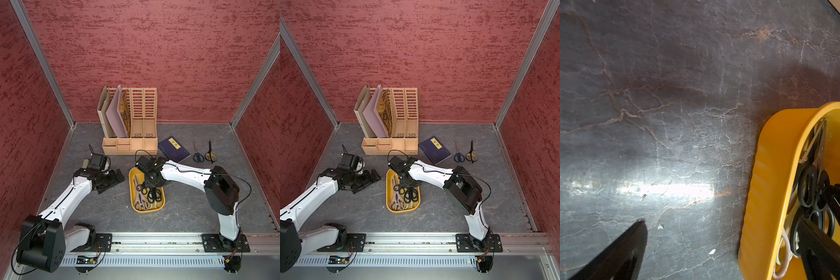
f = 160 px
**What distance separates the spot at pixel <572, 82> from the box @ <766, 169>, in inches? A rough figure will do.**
7

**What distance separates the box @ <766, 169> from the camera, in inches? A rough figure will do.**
6

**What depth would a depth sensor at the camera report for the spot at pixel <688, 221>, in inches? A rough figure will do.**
7

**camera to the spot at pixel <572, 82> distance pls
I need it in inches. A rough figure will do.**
5

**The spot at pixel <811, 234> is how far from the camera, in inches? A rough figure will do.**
3

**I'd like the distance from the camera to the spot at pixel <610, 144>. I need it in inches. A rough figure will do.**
5

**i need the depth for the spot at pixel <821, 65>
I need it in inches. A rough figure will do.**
7

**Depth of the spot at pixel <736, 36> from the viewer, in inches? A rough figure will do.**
6

